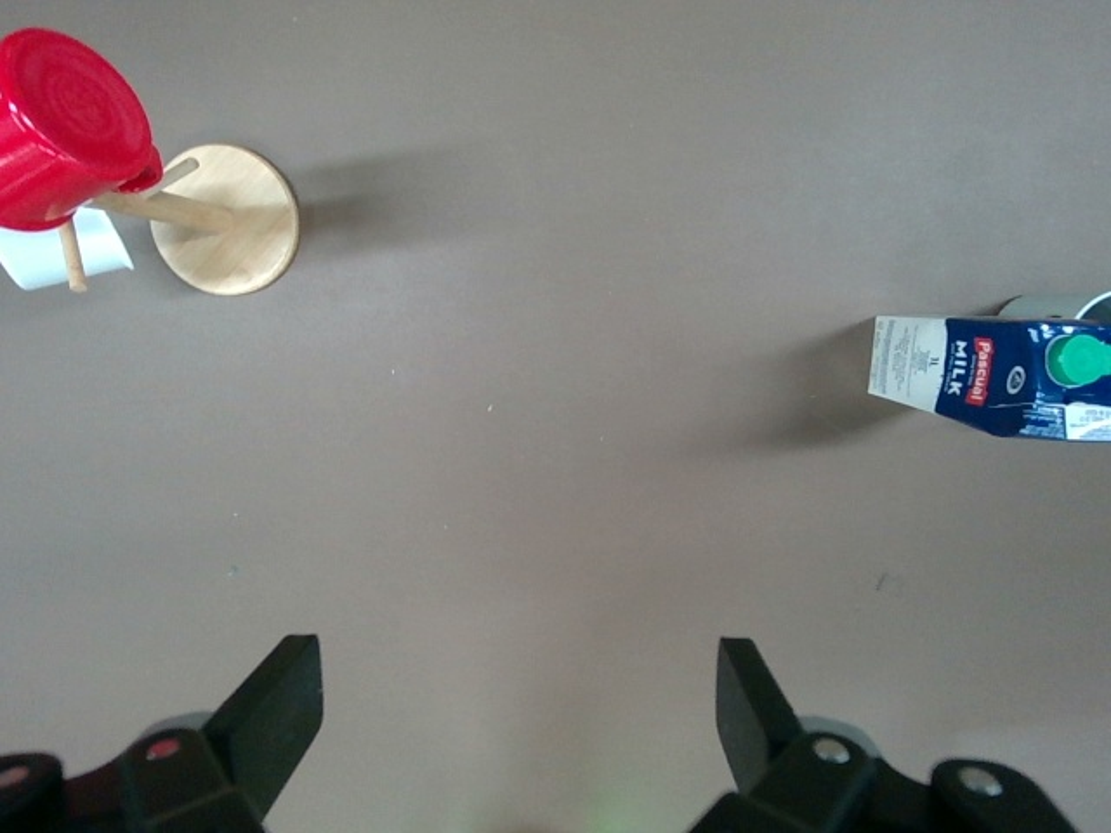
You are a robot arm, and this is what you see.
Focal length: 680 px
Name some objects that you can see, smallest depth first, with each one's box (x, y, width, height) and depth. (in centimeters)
- red mug: [0, 28, 161, 203], 29.7 cm
- blue milk carton: [868, 316, 243, 125], 40.7 cm
- white cup: [998, 292, 113, 31], 54.8 cm

